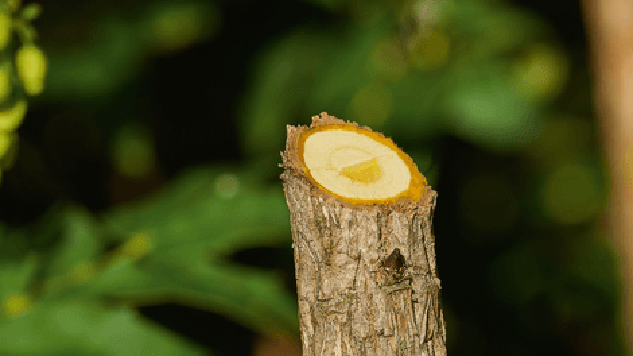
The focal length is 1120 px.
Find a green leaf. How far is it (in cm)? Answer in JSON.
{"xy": [86, 343], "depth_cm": 24.2}
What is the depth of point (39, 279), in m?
0.261
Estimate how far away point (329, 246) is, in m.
0.163
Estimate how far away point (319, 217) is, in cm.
16.3
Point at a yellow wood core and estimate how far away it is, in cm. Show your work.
Pixel: (358, 165)
Edge pixels: (299, 143), (422, 188)
Size in pixels = sqrt((422 - 299)^2 + (188 - 143)^2) = 131 px
Actual size ≈ 2.0 cm
Distance from the camera = focal length * actual size / size in pixels = 1120 * 2.0 / 131 = 17.1 cm
